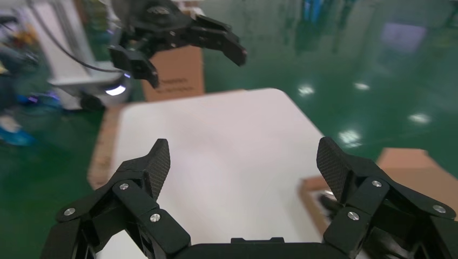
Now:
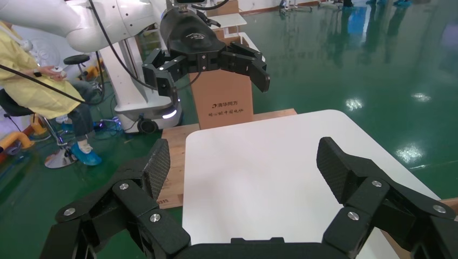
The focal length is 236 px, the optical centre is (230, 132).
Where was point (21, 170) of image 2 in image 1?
out of view
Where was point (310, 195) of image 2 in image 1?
[243, 169]
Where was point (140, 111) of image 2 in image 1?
[81, 85]
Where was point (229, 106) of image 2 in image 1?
[179, 83]
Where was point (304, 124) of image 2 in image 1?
[246, 102]
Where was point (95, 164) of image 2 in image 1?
[25, 145]
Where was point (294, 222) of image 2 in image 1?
[225, 195]
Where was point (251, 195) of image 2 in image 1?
[185, 169]
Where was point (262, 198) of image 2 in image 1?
[196, 173]
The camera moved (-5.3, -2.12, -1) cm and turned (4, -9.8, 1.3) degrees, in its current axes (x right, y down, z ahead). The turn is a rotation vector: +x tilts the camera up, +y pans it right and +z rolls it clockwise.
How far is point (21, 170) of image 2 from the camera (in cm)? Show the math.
In image 1: out of view, so can't triangulate
Depth by eye ≈ 171.4 cm
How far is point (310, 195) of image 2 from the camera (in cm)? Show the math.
In image 1: (243, 169)
Lens distortion: small
Corrected for the turn = (243, 169) rotated by (-4, 9.8, -1.3) degrees = (286, 186)
Parallax in x = 286 - 310 = -24 px
Pixels from centre = 286 - 230 = 56 px
Depth = (focal length · move right - pixels from centre · move ahead) / parallax = (236 · (-5.3) - 56 · (-1)) / (-24) = (-1250.8 - (-56)) / (-24) = -1194.8 / (-24) = 49.8 cm
